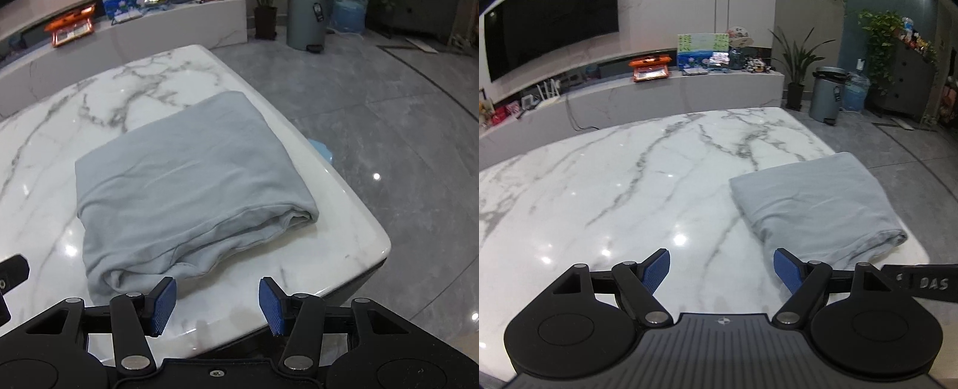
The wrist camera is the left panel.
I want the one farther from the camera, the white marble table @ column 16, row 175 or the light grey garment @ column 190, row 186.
white marble table
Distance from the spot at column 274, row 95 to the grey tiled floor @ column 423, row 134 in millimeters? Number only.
722
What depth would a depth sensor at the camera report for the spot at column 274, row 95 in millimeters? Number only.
1193
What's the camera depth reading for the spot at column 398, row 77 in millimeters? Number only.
1400
